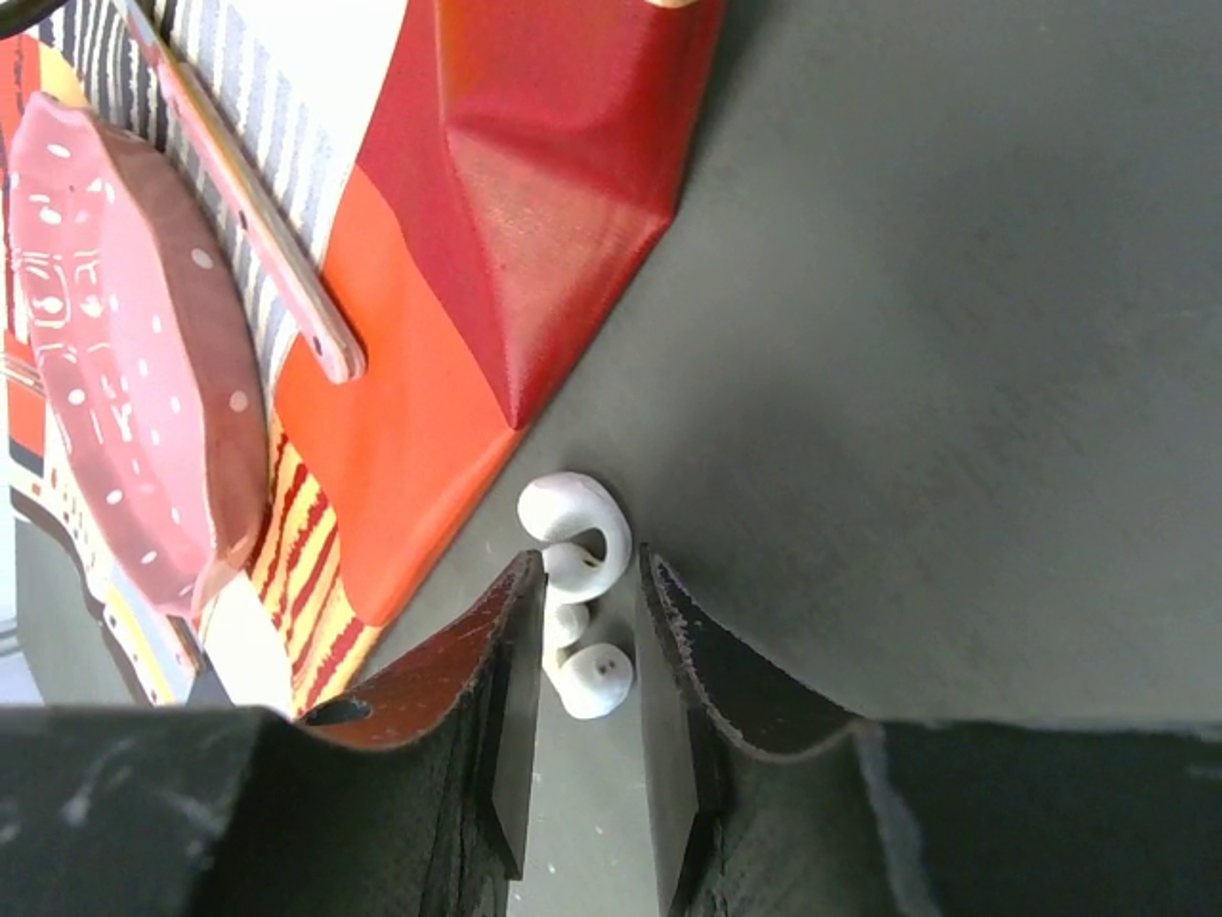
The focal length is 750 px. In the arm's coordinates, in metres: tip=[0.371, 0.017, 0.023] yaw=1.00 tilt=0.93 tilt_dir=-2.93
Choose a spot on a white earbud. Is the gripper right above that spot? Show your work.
White earbud: pixel (566, 505)
Spot straight below the gripper: (605, 560)
Error right in the picture ≈ -0.008 m
Error up in the picture ≈ 0.011 m
Picture right, in the arm's axes = (cos(yaw), sin(yaw)) = (cos(1.00), sin(1.00)) = (0.540, 0.841)
Picture up, in the arm's axes = (-sin(yaw), cos(yaw)) = (-0.841, 0.540)
Move = error right × picture right + error up × picture up = -0.008 × (0.540, 0.841) + 0.011 × (-0.841, 0.540) = (-0.014, -0.001) m
New position = tip + move = (0.371, 0.017) + (-0.014, -0.001) = (0.357, 0.016) m
Length of the move = √((-0.014)² + (-0.001)²) = 0.014 m
Lined up (within 0.02 m)? 0.014 < 0.02, so yes
